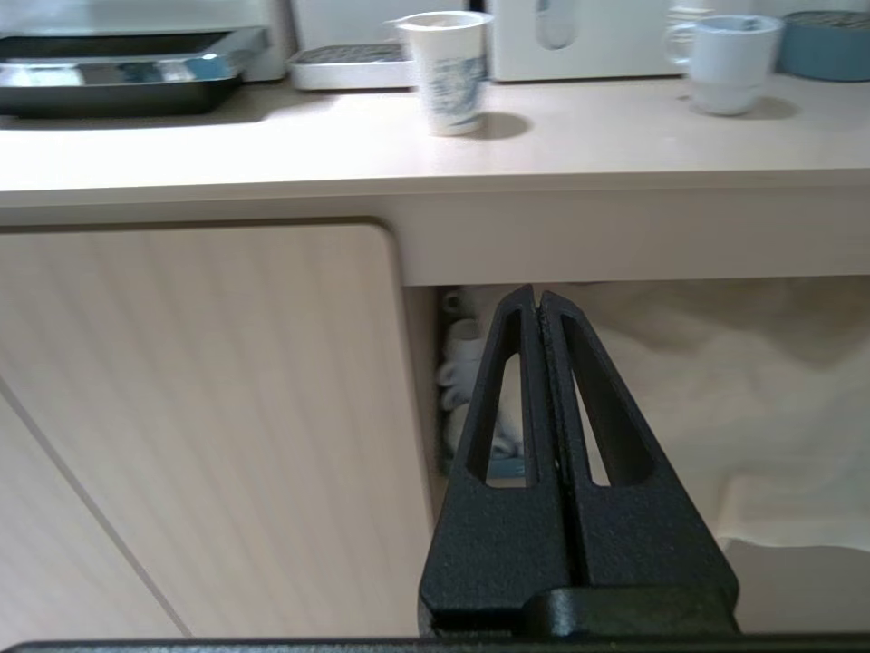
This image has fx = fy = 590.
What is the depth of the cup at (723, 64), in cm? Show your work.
True size ≈ 8.6 cm
Edge pixels: (676, 64), (773, 64)
Size in pixels = 773 - 676 = 97 px
Distance = focal length · true size / size in pixels = 590 · 8.6 / 97 = 52.3 cm
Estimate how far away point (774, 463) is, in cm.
78.6
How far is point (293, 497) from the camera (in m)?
0.70
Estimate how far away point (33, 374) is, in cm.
57.5
